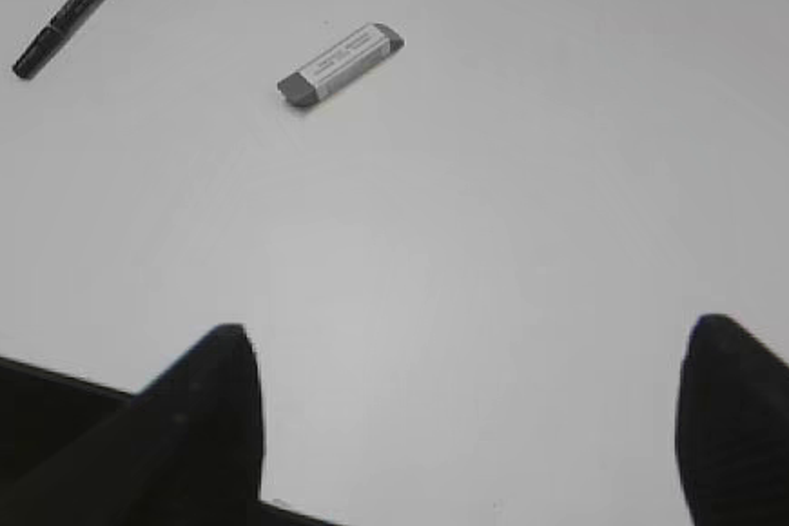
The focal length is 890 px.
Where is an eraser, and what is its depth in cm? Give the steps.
Location: (356, 55)
Edge pixels: (287, 100), (392, 30)
Size in the image = sqrt((392 - 287)^2 + (100 - 30)^2) = 126 px
True size ≈ 6.2 cm
Depth = focal length * true size / size in the image = 890 * 6.2 / 126 = 43.8 cm
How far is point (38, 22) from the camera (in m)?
0.444
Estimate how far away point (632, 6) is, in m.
0.444
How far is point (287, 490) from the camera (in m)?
0.324
